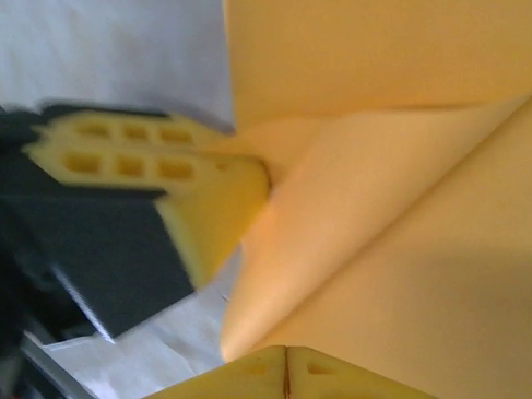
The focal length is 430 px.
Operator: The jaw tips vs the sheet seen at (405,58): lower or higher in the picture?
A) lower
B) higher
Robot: A
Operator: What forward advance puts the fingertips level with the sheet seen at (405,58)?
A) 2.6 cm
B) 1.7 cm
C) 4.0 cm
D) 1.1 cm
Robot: C
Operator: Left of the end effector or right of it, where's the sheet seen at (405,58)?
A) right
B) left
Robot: A
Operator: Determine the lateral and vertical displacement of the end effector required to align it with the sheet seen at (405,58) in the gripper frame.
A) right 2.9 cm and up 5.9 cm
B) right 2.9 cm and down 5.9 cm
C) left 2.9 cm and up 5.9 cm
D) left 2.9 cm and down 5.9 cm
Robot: A
